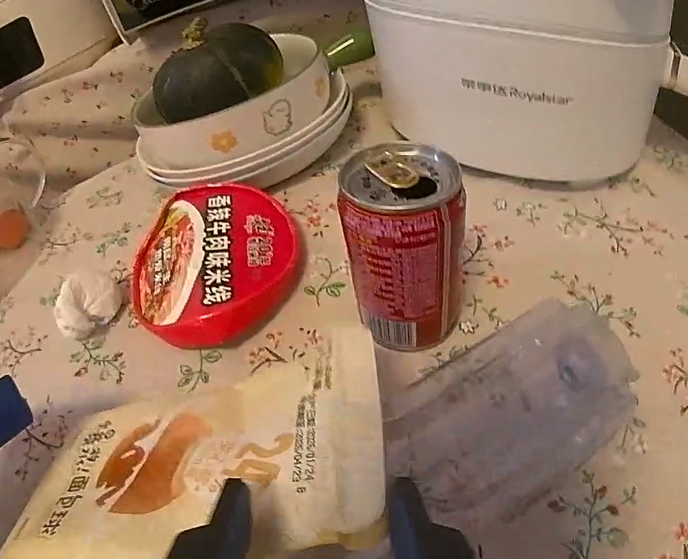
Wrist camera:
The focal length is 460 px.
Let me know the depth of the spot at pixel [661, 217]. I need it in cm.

I'd say 26.2 centimeters.

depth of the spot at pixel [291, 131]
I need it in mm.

Roughly 294 millimeters from the viewpoint.

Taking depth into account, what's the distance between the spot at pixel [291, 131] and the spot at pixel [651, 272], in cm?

roughly 24.2 centimeters

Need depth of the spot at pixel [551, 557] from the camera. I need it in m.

0.140 meters.

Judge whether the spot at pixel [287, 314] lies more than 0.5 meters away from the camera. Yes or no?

no

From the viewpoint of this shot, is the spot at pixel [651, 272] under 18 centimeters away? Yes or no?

no

